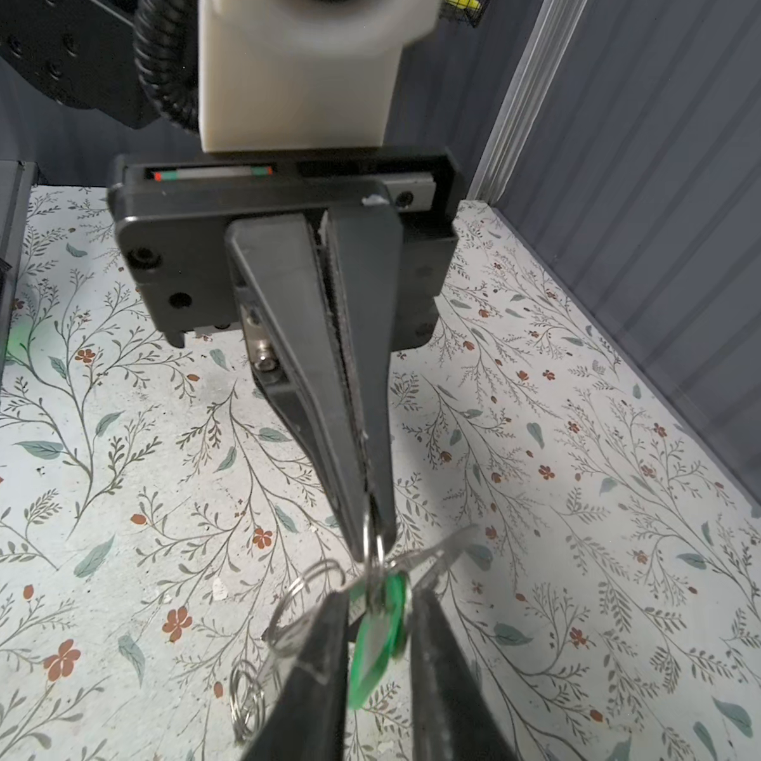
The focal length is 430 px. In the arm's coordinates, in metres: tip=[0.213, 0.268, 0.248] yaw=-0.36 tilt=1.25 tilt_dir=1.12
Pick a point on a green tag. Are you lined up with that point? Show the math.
Green tag: at (379, 631)
Going straight down, the gripper lands at: (377, 614)
Gap right in the image ≈ 0.001 m
Gap up in the image ≈ -0.003 m
Image right, in the arm's axes = (cos(yaw), sin(yaw)) = (cos(-0.36), sin(-0.36)) = (0.936, -0.352)
Image up, in the arm's axes = (-sin(yaw), cos(yaw)) = (0.352, 0.936)
Move = gap right · image right + gap up · image up = 0.001 · (0.936, -0.352) + (-0.003) · (0.352, 0.936) = (0.000, -0.003) m
New position = tip + move = (0.213, 0.268) + (0.000, -0.003) = (0.213, 0.265) m
Distance to move = √(0.000² + (-0.003)²) = 0.003 m
Lined up (within 0.02 m)? 0.003 < 0.02, so yes
